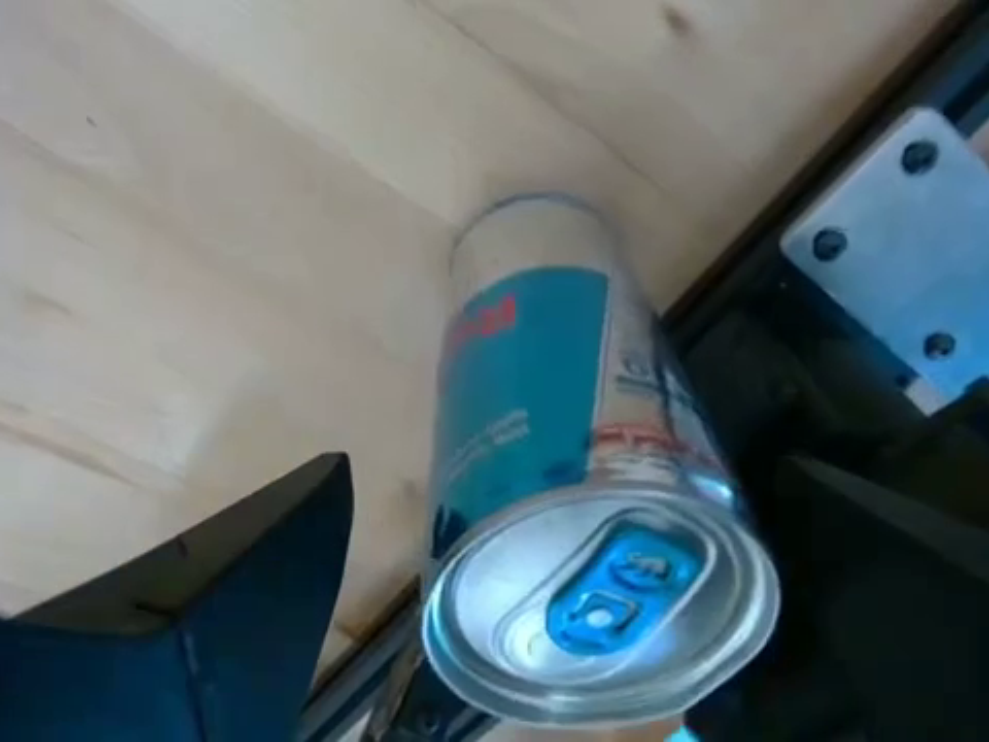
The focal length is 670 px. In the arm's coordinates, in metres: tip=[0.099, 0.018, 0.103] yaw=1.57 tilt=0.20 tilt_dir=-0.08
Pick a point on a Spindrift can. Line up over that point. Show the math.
Spindrift can: pixel (604, 596)
Where the gripper would land: (574, 484)
Gap right in the picture ~ 0.003 m
Gap up in the picture ~ -0.002 m
Picture right, in the arm's axes = (cos(yaw), sin(yaw)) = (cos(1.57), sin(1.57)) = (0.001, 1.000)
Picture up, in the arm's axes = (-sin(yaw), cos(yaw)) = (-1.000, 0.001)
Move = gap right * picture right + gap up * picture up = 0.003 * (0.001, 1.000) + (-0.002) * (-1.000, 0.001) = (0.002, 0.003) m
Goal = tip + move = (0.099, 0.018) + (0.002, 0.003) = (0.101, 0.021) m
Distance to move = sqrt(0.002**2 + 0.003**2) = 0.004 m
Lined up before moving (within 0.02 m)? 0.004 < 0.02, so yes
